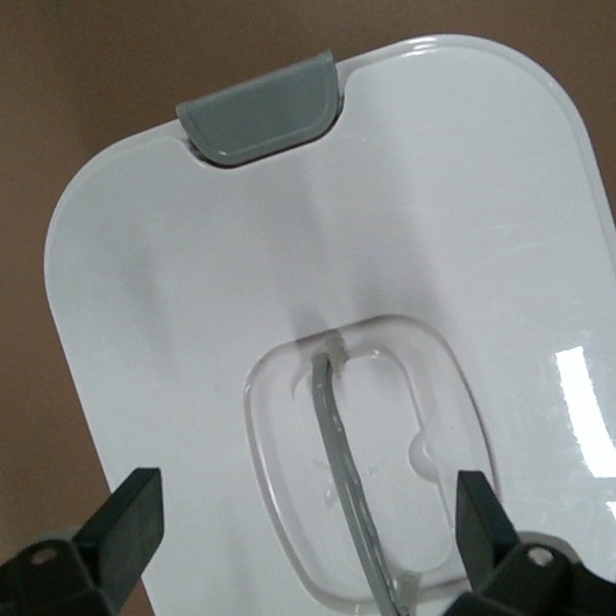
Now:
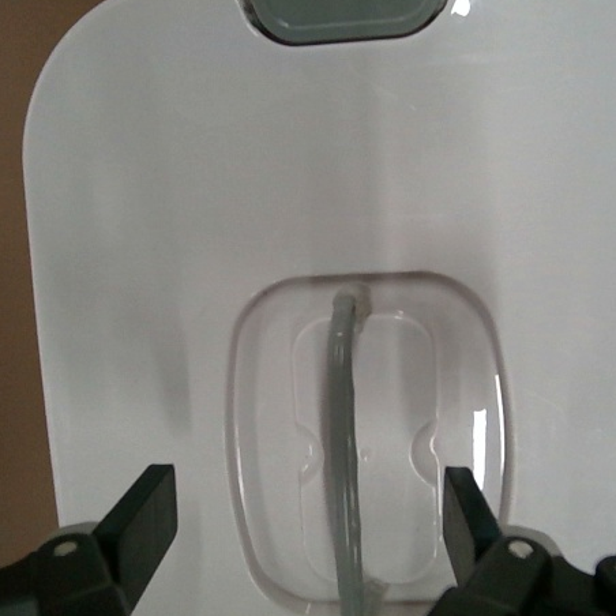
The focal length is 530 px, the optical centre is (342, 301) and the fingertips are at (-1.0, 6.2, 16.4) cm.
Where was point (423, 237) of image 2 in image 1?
[375, 290]
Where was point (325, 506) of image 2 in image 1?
[346, 522]
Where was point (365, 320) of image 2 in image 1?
[344, 366]
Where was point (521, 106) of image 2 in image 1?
[424, 170]
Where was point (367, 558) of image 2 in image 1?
[395, 554]
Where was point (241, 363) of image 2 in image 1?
[256, 421]
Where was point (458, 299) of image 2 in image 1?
[417, 329]
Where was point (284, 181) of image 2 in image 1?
[254, 274]
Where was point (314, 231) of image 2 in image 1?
[287, 305]
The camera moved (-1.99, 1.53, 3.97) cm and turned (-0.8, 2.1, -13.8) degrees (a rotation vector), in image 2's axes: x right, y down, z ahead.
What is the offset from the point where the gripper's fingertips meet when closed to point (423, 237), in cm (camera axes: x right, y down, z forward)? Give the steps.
Match in image 1: (375, 290)
Lens distortion: small
Without the rotation = (375, 290) rotated by (0.8, -2.1, 13.8) degrees = (358, 289)
Disparity in x = 358 - 423 = -65 px
Pixels from centre = 358 - 342 = 16 px
Depth = (focal length * move right - pixels from centre * move ahead) / disparity = (530 * (-1.99) - 16 * 3.97) / (-65) = (-1054.7 - 63.52) / (-65) = -1118.22 / (-65) = 17.2 cm
Right of the camera = (x - centre x) * depth / focal length = (423 - 342) * 17.2 / 530 = 2.6 cm
Down from the camera = (y - centre y) * depth / focal length = (237 - 301) * 17.2 / 530 = -2.1 cm
From the fingertips = (right, down, depth) - fingertips = (2.6, -2.1, 17.2) - (-1.0, 6.2, 16.4) = (3.6, -8.3, 0.8) cm
Between the fingers? no
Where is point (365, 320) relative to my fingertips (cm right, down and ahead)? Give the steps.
Match in image 1: (344, 366)
Lens distortion: small
Without the rotation = (344, 366) rotated by (0.8, -2.1, 13.8) degrees = (310, 355)
Disparity in x = 310 - 365 = -55 px
Pixels from centre = 310 - 342 = -32 px
Depth = (focal length * move right - pixels from centre * move ahead) / disparity = (530 * (-1.99) - (-32) * 3.97) / (-55) = (-1054.7 - (-127.04)) / (-55) = -927.66 / (-55) = 16.9 cm
Right of the camera = (x - centre x) * depth / focal length = (365 - 342) * 16.9 / 530 = 0.7 cm
Down from the camera = (y - centre y) * depth / focal length = (320 - 301) * 16.9 / 530 = 0.6 cm
From the fingertips = (right, down, depth) - fingertips = (0.7, 0.6, 16.9) - (-1.0, 6.2, 16.4) = (1.7, -5.6, 0.5) cm
Between the fingers? no
